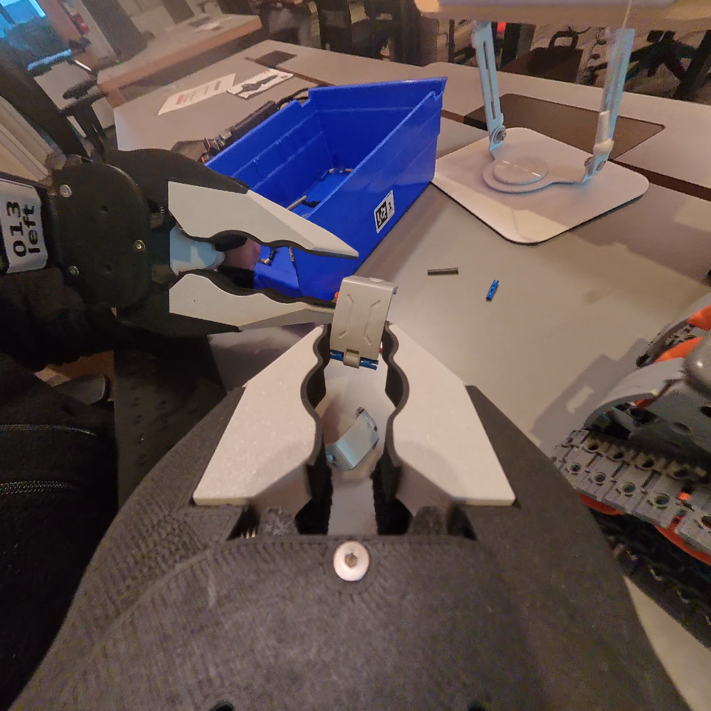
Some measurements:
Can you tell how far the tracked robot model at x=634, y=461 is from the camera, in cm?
I'd estimate 14 cm.
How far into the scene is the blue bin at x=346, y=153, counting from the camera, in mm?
Around 469 mm.
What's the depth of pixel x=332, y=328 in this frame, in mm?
Somewhere near 137 mm.
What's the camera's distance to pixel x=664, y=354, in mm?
136 mm.
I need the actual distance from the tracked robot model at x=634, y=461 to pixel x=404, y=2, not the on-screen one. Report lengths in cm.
Roughly 315 cm.
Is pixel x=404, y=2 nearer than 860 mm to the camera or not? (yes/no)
No.
